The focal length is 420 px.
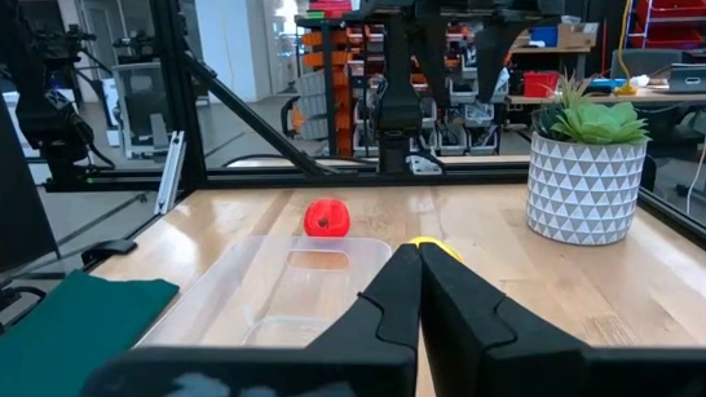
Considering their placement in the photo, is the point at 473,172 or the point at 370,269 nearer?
the point at 370,269

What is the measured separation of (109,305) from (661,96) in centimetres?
258.8

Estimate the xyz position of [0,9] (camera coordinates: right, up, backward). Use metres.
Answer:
(-0.530, 0.285, -0.650)

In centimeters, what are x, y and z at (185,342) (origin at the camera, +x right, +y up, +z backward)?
(-14.7, -12.6, -37.9)

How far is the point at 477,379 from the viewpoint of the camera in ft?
0.199

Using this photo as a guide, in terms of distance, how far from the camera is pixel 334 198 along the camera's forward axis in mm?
704

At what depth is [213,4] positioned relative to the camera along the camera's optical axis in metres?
4.736

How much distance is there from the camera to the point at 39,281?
7.485 feet

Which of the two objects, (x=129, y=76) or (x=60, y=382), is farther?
(x=129, y=76)

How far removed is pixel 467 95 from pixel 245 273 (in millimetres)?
1954

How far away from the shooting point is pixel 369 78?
2416mm

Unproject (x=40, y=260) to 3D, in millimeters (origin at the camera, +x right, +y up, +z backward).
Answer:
(-1815, -360, -2529)

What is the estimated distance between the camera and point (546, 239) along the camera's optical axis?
51.8 centimetres

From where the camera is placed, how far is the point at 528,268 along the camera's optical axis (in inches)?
18.03

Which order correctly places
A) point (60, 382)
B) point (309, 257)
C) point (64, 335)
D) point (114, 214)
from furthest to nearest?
point (114, 214), point (309, 257), point (64, 335), point (60, 382)

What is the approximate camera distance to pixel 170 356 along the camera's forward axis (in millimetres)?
36

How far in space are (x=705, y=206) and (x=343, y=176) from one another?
295.7 cm

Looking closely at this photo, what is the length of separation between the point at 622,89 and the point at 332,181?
2200 millimetres

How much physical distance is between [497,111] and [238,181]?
5.957 ft

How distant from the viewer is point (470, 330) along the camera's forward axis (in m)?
0.063

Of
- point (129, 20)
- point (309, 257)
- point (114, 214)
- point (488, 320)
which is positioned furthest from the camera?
point (129, 20)

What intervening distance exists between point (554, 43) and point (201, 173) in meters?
3.662

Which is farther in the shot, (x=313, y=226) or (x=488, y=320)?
(x=313, y=226)
